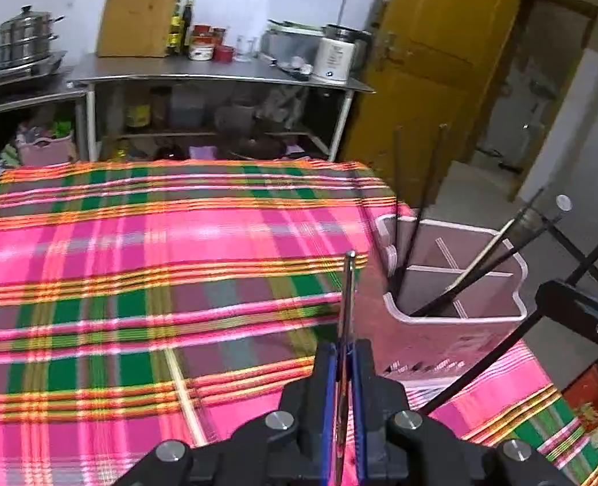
Range to the point at (x=387, y=440)?
(A) 7.1 cm
(B) 13.3 cm
Answer: A
So how far away from us is the point at (x=280, y=20) in this picture?
(A) 143.0 cm
(B) 38.4 cm
(C) 74.1 cm
Answer: A
Camera-to-point at (x=108, y=2) range?
(A) 105.3 cm
(B) 198.5 cm
(C) 55.8 cm
(D) 374.5 cm
Answer: A
